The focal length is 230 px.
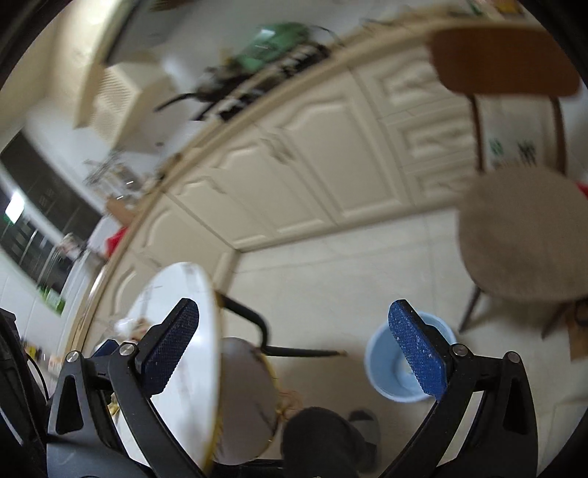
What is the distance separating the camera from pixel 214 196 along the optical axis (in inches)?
47.01

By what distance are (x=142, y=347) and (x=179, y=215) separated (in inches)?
55.82

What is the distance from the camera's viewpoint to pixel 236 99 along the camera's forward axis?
82.7 centimetres

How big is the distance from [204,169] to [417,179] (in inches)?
38.88

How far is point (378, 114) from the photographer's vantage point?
65.1cm

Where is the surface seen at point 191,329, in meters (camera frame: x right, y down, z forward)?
(-0.051, 0.046, 0.100)

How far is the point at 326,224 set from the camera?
3.927 feet

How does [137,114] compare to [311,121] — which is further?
[137,114]

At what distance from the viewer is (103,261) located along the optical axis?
3.807 feet

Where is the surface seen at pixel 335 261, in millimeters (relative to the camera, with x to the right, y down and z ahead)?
(224, 127, 1150)

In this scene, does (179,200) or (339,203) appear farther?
(179,200)

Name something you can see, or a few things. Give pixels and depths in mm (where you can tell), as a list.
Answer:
- wooden chair (522, 235)
- bin (382, 371): 578 mm

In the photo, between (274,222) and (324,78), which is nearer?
(324,78)

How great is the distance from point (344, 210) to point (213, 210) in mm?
762

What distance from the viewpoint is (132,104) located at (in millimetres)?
1024

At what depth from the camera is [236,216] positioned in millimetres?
1302

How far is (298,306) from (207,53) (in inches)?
62.72

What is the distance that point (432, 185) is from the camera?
2.678 feet
